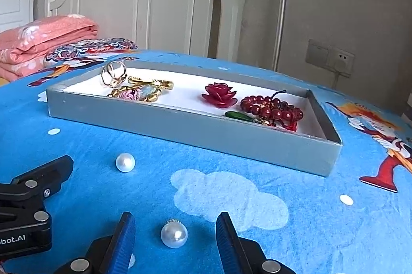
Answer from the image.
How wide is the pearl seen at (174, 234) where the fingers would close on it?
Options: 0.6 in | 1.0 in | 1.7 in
0.6 in
